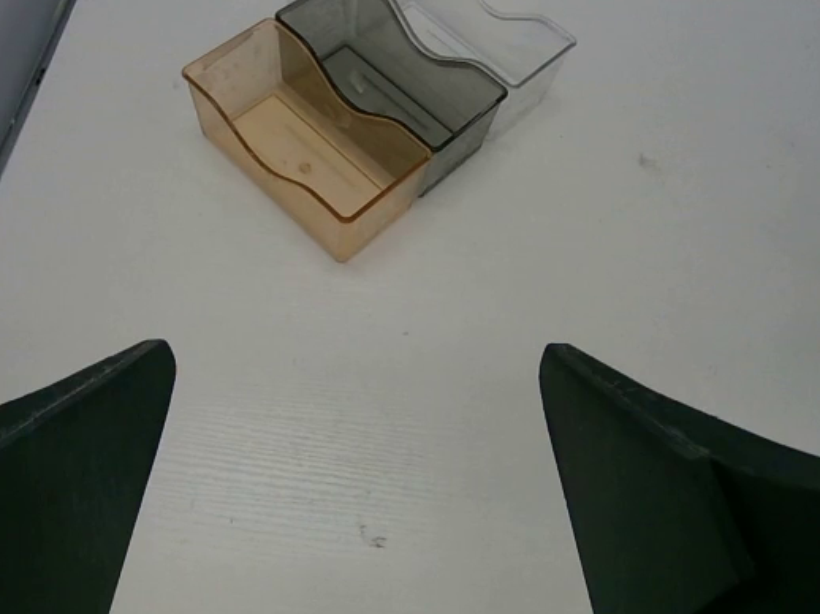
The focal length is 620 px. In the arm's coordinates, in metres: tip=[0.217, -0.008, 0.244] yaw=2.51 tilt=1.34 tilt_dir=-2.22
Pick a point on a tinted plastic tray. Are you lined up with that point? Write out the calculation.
Tinted plastic tray: pixel (342, 166)
Where the gripper would land if it went straight down: (328, 490)
Error right in the image ≈ 0.000 m
Error up in the image ≈ 0.227 m
Image right, in the arm's axes = (cos(yaw), sin(yaw)) = (cos(2.51), sin(2.51)) = (-0.807, 0.590)
Image up, in the arm's axes = (-sin(yaw), cos(yaw)) = (-0.590, -0.807)
Move = error right × image right + error up × image up = 0.000 × (-0.807, 0.590) + 0.227 × (-0.590, -0.807) = (-0.134, -0.183) m
Goal = tip + move = (0.217, -0.008) + (-0.134, -0.183) = (0.083, -0.191) m
Length of the move = √((-0.134)² + (-0.183)²) = 0.227 m
Lined up (within 0.02 m)? 0.227 ≥ 0.02, so no
